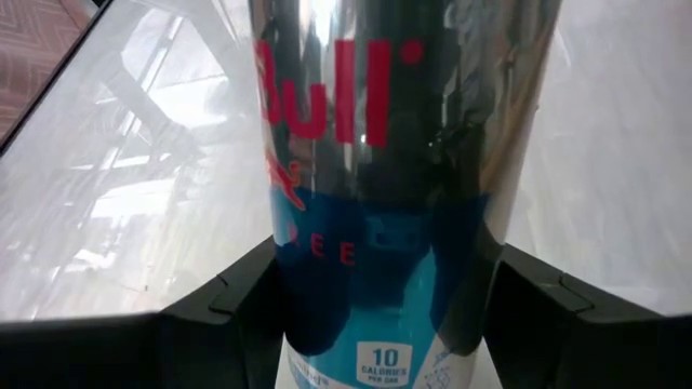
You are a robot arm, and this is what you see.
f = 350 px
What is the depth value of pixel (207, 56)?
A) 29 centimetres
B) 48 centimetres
A
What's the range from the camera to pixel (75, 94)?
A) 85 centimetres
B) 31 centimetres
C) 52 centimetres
B
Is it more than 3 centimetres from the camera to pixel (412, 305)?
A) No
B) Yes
B
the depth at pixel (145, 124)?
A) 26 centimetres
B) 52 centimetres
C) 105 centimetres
A
